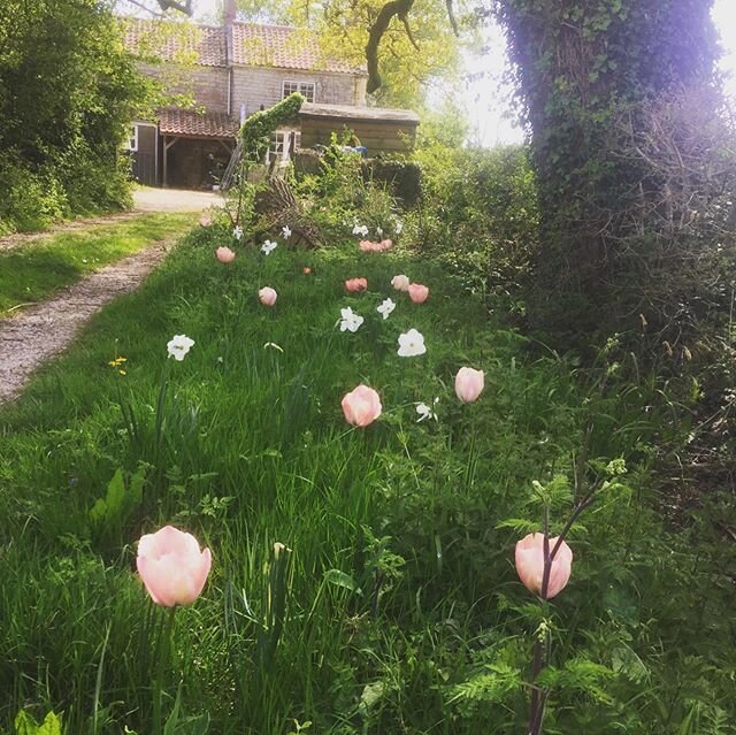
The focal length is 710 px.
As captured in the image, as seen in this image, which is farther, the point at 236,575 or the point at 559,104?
the point at 559,104

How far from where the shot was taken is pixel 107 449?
2467 mm

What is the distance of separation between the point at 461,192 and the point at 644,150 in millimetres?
3249

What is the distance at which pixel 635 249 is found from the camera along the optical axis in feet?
13.2

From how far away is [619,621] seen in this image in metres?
1.62

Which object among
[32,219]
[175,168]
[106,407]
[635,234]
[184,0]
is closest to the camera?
[106,407]

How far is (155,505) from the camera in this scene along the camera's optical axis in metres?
2.20

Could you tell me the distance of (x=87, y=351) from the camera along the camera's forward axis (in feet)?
14.4

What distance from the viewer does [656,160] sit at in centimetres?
392

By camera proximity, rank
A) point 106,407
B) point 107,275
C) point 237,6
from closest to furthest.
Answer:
point 106,407 → point 107,275 → point 237,6

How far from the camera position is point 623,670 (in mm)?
1393

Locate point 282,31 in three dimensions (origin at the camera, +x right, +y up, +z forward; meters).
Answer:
(-4.35, 17.04, 36.06)

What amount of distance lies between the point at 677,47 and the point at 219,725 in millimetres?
4797

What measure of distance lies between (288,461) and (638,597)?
1.10m

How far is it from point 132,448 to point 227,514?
0.44 meters

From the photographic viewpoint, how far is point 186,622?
157 cm

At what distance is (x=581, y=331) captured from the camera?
4.27 m

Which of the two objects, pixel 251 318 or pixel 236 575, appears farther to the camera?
pixel 251 318

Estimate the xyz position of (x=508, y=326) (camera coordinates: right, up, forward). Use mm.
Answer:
(939, 276, 4734)

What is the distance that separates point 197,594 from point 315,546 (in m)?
0.68

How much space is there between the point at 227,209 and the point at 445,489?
7.18m

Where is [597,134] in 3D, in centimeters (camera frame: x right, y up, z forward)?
(144, 147, 447)
